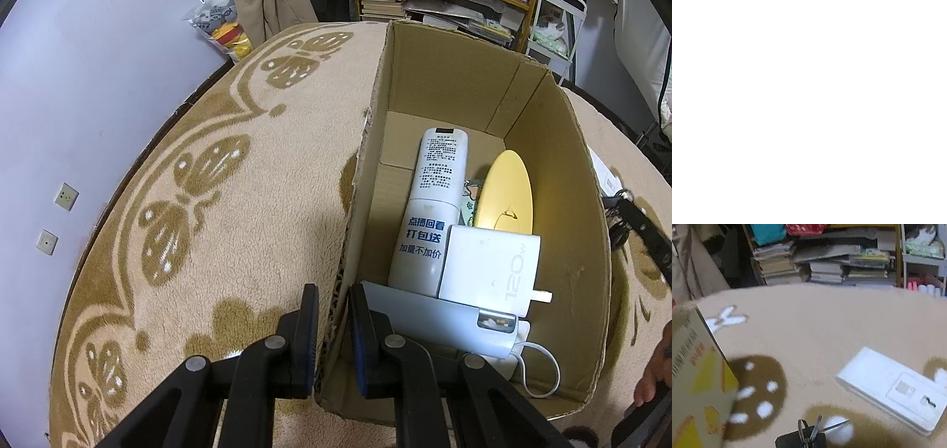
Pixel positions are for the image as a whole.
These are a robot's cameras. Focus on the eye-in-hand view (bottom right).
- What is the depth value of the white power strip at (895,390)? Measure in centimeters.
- Approximately 18.9 centimeters
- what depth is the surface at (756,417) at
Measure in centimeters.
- Approximately 20.5 centimeters
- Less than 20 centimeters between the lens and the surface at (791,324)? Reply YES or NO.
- NO
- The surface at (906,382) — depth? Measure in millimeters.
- Approximately 191 millimeters
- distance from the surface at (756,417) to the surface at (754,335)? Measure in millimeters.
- Approximately 133 millimeters
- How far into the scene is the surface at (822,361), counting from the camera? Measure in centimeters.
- Approximately 24.7 centimeters
